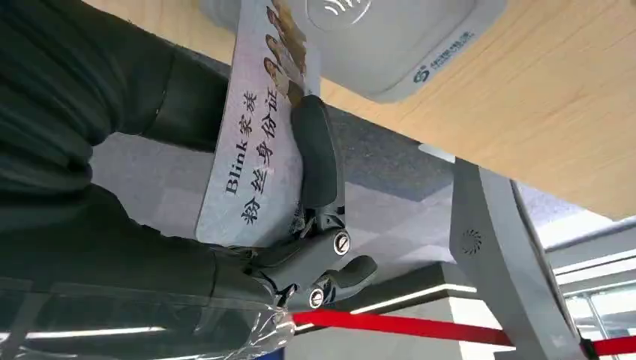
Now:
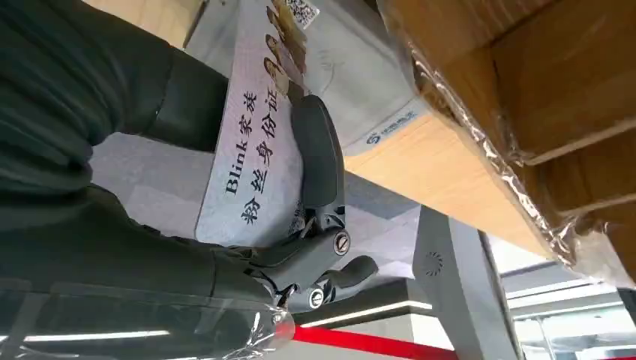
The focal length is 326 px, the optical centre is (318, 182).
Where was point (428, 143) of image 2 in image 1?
[476, 87]
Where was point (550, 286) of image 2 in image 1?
[599, 260]
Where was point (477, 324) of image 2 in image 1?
[525, 302]
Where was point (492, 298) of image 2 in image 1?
[539, 276]
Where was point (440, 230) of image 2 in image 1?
[477, 206]
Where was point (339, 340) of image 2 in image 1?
[380, 325]
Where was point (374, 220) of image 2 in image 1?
[403, 203]
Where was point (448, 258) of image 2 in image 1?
[487, 235]
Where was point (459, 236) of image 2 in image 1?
[497, 214]
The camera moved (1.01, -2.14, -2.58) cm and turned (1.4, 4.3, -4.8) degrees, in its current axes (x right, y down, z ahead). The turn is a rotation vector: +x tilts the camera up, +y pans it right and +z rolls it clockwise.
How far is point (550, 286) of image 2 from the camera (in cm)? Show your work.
Match in image 1: (599, 260)
Lens distortion: small
Corrected for the turn = (599, 260) rotated by (-1.4, -4.3, 4.8) degrees = (553, 285)
Shift in x = 553 - 550 = 3 px, too small to triangulate
Depth ≈ 286.0 cm
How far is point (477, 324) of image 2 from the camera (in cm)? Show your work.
Match in image 1: (525, 302)
Lens distortion: small
Corrected for the turn = (525, 302) rotated by (-1.4, -4.3, 4.8) degrees = (483, 321)
Shift in x = 483 - 477 = 6 px, too small to triangulate
Depth ≈ 104.5 cm
